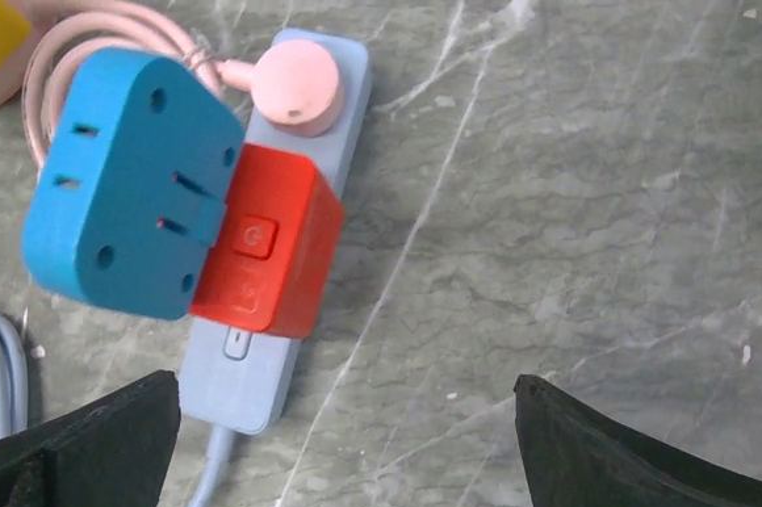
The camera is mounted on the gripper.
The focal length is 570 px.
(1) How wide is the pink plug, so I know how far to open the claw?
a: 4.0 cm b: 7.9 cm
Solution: a: 4.0 cm
